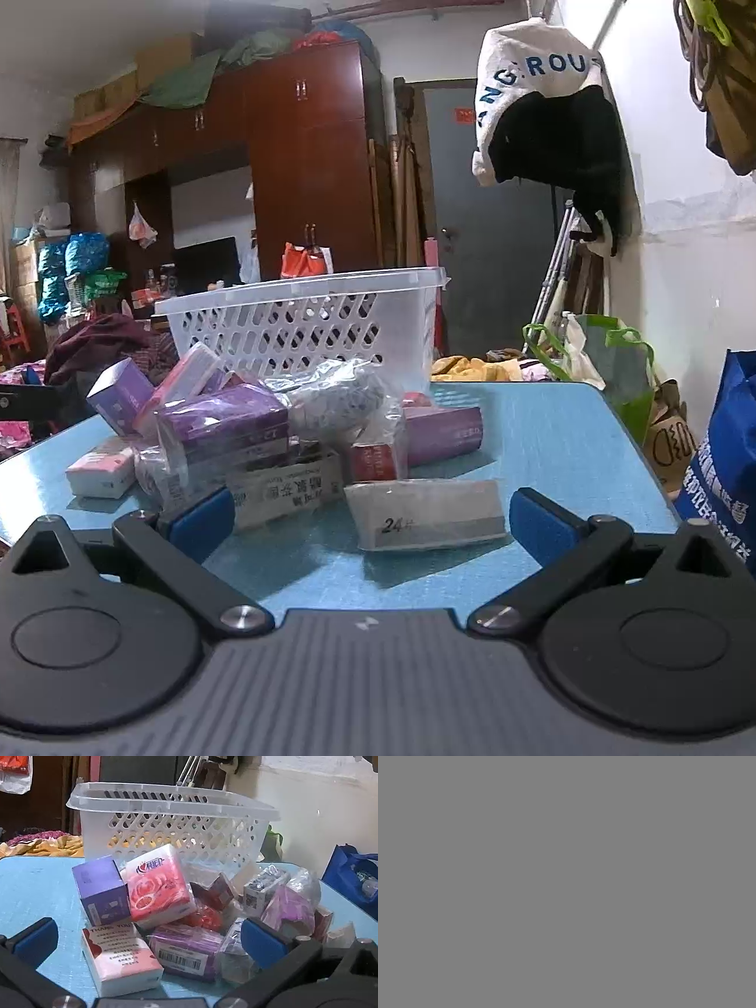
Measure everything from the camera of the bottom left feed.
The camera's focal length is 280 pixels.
will need to grip the purple box located at (101, 889), how wide is it
(Unit: centimetres) Spell it out.
Four centimetres
What is the length of the purple box located at (101, 889) at its widest or tallest, whichever is longer? (Unit: centimetres) Spell it out.
Six centimetres
Estimate the distance between the camera and the blue table located at (16, 889). (Unit: centimetres) Spell it out.
Thirty-five centimetres
For the log: distance between the purple pack located at (183, 952) and the white slotted basket located at (171, 825)? (Unit: centimetres) Spell it out.
Sixteen centimetres
Which is nearer to us in this shot, the purple pack located at (183, 952) or the white slotted basket located at (171, 825)?
The purple pack
Next: the pink-and-white box located at (120, 959) or the pink tissue pack located at (158, 881), which is closer to the camera?
The pink-and-white box
